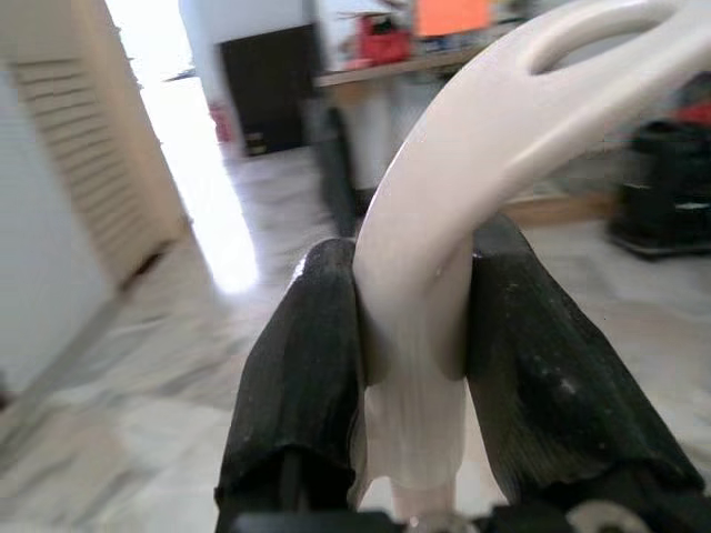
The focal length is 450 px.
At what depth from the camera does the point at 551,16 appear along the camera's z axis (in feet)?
0.239

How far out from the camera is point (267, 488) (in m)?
0.080

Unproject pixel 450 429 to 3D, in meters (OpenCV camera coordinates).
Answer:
(0.020, 0.036, 0.096)

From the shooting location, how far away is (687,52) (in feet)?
0.263

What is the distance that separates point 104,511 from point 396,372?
1.170 meters

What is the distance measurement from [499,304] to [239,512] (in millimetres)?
59

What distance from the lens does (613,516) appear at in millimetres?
87

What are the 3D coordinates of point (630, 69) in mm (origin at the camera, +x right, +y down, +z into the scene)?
(48, -34, 78)

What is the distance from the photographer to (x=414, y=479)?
0.347 ft

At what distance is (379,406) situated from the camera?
8.7 cm

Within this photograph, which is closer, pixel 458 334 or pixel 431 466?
pixel 458 334

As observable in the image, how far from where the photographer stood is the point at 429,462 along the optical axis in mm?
102

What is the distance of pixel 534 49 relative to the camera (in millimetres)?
72

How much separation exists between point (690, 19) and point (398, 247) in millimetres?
70

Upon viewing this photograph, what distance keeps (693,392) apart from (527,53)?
118.1 cm

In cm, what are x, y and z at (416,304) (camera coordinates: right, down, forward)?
(0.9, 0.7, 6.8)

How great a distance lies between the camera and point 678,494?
0.268 ft

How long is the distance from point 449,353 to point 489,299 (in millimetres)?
14

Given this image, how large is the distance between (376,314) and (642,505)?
63mm
